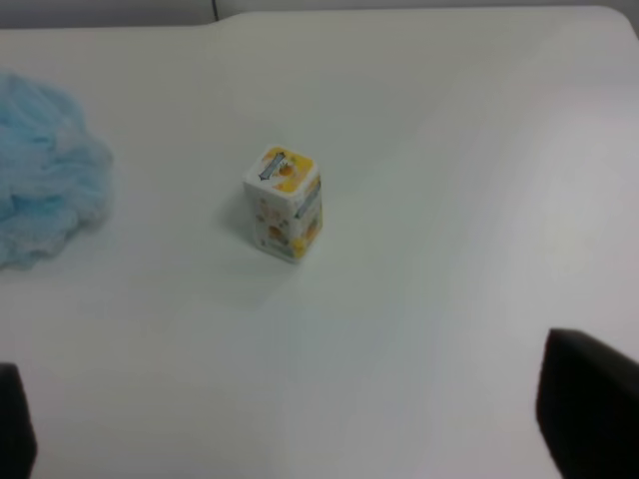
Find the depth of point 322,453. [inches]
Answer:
I'd say 14.5 in.
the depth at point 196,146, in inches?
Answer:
The depth is 20.6 in.
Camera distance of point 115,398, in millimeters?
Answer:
Close to 390 mm.
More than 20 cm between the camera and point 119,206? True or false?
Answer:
True
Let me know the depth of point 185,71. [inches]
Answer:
It's 22.9 in away.
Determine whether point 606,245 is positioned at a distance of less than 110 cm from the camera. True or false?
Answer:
True
